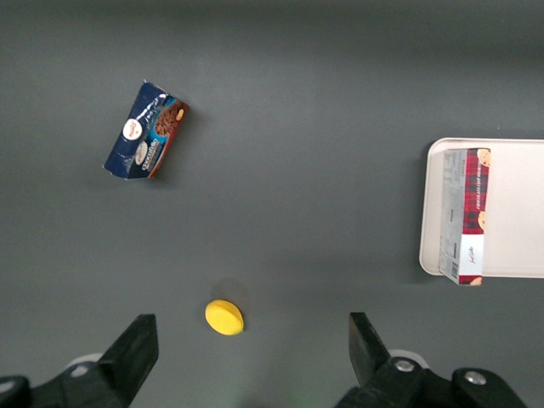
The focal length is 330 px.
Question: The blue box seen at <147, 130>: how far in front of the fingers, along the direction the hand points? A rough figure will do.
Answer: about 15 in

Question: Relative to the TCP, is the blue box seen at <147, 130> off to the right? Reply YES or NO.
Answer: NO

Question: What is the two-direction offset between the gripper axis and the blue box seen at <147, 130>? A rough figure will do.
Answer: left: 7 in; up: 5 in

